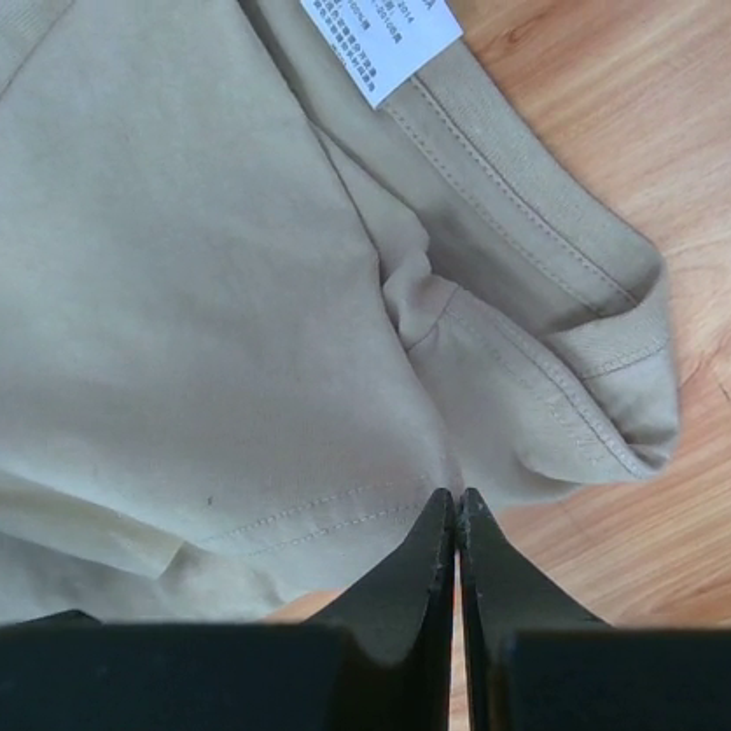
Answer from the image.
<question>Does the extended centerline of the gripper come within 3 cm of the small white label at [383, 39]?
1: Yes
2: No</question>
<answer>2: No</answer>
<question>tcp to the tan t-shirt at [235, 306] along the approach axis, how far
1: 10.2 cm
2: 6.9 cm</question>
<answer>2: 6.9 cm</answer>
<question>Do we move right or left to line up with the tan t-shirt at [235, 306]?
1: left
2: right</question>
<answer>1: left</answer>
